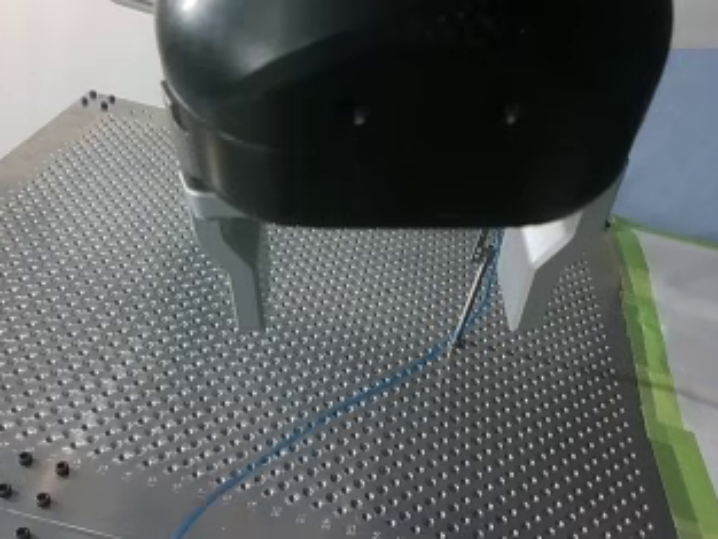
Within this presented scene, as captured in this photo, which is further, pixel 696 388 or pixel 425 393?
pixel 696 388

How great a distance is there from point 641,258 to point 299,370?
22.22 inches

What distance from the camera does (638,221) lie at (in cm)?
121.0

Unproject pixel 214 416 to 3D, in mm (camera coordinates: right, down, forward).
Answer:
(-126, 128, 602)

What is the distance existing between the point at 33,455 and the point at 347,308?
34.9 centimetres

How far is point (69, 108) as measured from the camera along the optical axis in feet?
3.343

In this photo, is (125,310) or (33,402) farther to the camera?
(125,310)

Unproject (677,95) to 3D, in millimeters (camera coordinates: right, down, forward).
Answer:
(591, -323, 1332)

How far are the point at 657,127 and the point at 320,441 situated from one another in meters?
0.995

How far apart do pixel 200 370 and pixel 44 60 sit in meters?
1.203

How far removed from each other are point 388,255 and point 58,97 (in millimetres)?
1101

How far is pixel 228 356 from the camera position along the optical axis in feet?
2.184

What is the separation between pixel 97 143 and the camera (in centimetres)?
95.5

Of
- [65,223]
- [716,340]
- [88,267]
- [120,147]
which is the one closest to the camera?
[88,267]

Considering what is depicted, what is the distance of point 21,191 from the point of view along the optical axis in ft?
2.696

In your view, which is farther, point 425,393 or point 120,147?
point 120,147

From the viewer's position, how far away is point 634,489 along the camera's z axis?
0.631 metres

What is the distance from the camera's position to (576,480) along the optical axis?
626mm

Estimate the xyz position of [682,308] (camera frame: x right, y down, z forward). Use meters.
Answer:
(0.412, 0.050, 0.907)

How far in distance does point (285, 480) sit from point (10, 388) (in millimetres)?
248

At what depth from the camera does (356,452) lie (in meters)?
0.601

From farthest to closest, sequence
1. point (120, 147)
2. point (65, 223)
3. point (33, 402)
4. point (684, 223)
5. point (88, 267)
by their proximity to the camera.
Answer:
point (684, 223), point (120, 147), point (65, 223), point (88, 267), point (33, 402)

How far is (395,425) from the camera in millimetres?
637
